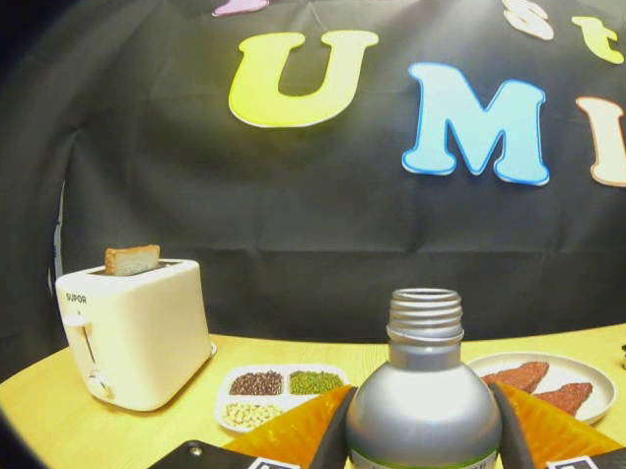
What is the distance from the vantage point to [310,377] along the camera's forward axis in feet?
1.135

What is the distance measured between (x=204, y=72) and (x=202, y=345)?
0.628m

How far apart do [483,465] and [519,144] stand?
26.05 inches

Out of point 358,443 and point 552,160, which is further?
point 552,160

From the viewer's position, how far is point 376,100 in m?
0.573

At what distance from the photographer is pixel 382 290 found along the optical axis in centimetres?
55.9

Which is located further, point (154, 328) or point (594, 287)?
point (594, 287)

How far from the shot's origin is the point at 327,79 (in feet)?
1.917

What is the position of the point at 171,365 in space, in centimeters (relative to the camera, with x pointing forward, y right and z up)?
(31.1, -17.3, -15.3)

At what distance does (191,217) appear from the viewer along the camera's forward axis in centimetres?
60.3

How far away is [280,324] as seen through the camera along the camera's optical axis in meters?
0.579

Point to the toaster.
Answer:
(132, 334)

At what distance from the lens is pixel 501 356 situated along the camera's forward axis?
340 millimetres

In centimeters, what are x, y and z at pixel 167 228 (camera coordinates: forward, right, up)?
(60.9, -30.2, 2.1)

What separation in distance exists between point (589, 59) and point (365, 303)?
38.11 inches

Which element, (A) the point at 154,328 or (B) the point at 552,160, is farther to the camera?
(B) the point at 552,160

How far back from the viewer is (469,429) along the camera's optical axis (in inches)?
3.08

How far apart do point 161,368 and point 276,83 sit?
0.587 meters

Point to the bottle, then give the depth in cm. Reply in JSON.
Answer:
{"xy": [423, 432], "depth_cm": 8.1}
